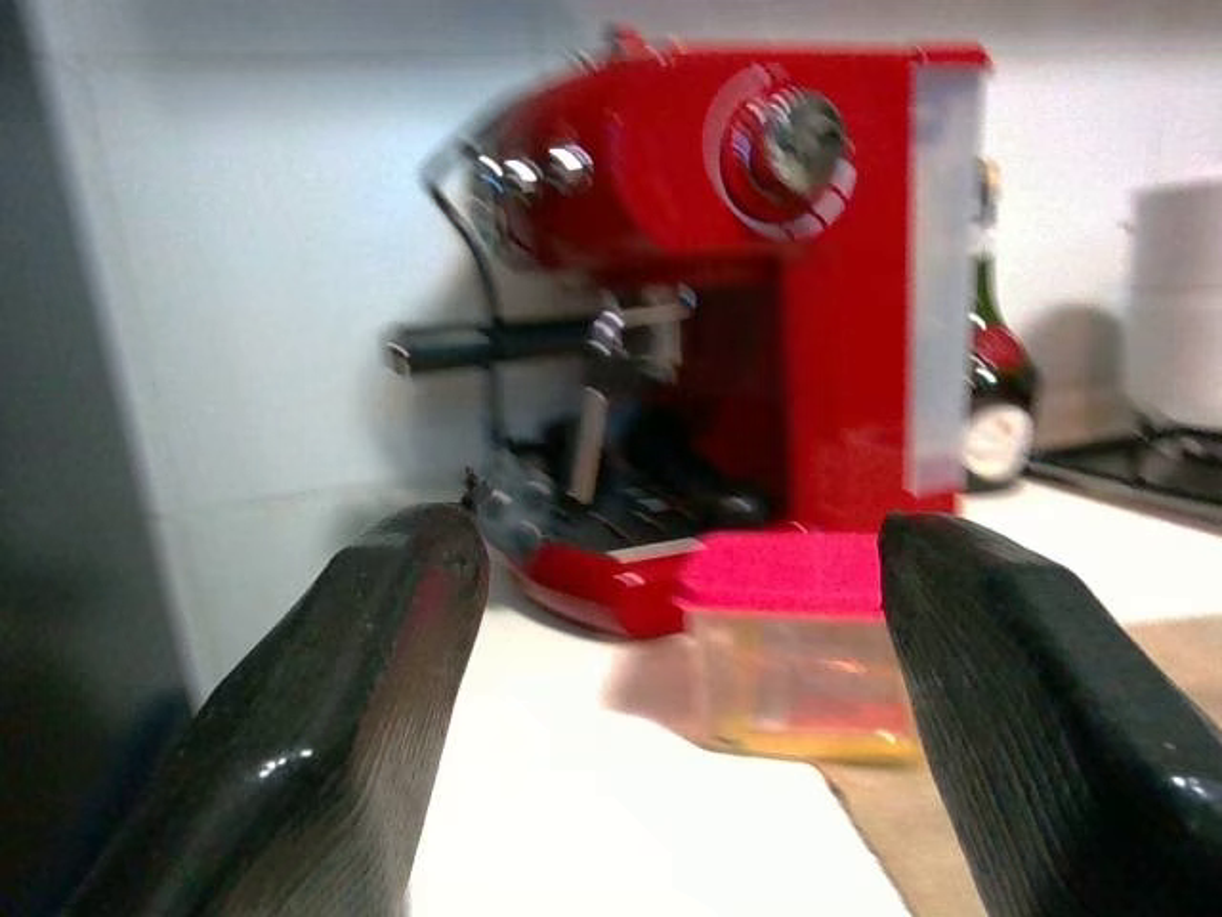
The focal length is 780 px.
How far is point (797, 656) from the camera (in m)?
0.277
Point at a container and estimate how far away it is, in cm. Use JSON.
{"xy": [800, 639], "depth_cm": 27.4}
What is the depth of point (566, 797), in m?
0.280
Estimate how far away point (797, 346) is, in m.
0.397
